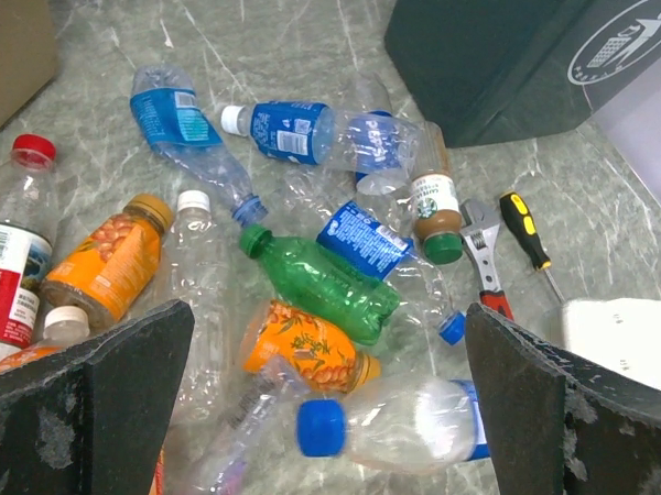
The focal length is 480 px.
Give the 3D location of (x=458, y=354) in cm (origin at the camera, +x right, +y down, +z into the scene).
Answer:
(13.2, 11.1, 48.4)

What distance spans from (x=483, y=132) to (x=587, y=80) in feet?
0.430

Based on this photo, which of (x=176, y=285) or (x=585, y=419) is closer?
(x=585, y=419)

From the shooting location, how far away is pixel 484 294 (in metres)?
0.516

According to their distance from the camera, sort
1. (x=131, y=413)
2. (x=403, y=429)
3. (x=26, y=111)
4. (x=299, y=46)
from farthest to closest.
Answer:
(x=299, y=46) > (x=26, y=111) > (x=403, y=429) > (x=131, y=413)

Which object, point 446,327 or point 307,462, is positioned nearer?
point 307,462

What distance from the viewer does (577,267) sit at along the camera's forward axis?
58.5 cm

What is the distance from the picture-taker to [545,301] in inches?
21.51

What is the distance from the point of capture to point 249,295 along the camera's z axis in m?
0.456

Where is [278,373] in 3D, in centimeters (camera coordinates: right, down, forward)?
(-4.1, 9.9, 37.1)

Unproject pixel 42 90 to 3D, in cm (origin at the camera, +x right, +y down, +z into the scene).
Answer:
(-29.9, -16.3, 50.2)

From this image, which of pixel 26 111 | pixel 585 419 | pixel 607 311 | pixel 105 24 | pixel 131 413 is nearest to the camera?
pixel 585 419

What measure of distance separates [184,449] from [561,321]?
0.306 meters

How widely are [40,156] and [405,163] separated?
1.151 feet

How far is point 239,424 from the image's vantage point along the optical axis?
381mm

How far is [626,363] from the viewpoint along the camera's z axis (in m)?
0.192

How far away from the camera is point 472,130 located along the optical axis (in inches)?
23.09

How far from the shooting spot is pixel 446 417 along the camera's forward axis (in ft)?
0.819

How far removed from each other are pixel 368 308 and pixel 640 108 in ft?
2.036

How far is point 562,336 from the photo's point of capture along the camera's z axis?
20.8cm

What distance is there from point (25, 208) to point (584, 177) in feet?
2.235

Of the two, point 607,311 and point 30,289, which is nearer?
point 607,311

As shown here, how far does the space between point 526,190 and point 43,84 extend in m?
0.577
